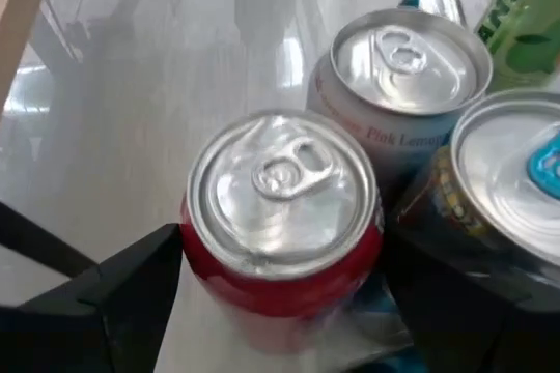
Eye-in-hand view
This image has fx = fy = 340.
From the camera's view, is the claim 'the white can at (399, 77) is not right of the upright red can at (279, 224)' mistaken?
=> yes
After rotating the image a quarter turn to the right, would the upright red can at (279, 224) sit above or below the white can at (399, 77)?
=> above
If y counts upward from the bottom of the image, does min(y of the white can at (399, 77), y of the upright red can at (279, 224)) equal the y of the white can at (399, 77)?
=> no
